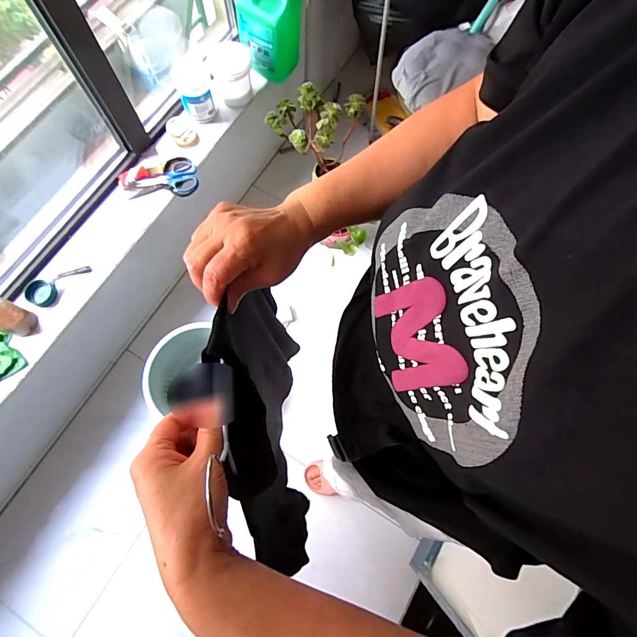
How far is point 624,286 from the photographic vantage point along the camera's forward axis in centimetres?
13.0

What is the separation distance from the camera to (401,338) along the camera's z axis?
0.278 metres

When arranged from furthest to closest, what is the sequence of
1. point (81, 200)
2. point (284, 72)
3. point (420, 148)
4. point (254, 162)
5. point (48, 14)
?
point (254, 162) > point (284, 72) > point (81, 200) > point (48, 14) > point (420, 148)

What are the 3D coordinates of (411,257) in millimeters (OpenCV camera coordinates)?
(62, -41, 256)

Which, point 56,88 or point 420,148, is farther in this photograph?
point 56,88

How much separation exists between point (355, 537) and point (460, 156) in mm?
1217

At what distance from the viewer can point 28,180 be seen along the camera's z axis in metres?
1.328

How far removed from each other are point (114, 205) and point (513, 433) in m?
1.234

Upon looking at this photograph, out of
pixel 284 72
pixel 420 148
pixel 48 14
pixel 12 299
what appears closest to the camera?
pixel 420 148

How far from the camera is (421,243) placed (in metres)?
0.246

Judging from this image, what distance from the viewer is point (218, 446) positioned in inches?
10.95

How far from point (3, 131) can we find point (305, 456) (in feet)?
4.264

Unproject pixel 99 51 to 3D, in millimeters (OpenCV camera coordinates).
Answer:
(-531, -645, 924)

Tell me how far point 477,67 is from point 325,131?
1.577ft

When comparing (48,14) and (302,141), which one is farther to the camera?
(302,141)

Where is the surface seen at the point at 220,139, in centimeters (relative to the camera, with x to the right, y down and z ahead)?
(-30.7, -55.8, 119.0)

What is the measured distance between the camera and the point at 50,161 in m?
1.192

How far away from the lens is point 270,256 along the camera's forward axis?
0.321 meters

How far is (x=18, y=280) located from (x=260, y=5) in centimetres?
103.6

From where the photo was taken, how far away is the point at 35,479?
3.870 feet

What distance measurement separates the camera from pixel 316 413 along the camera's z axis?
121.7 cm

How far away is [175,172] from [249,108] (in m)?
0.327

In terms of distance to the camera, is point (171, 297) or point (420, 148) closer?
point (420, 148)
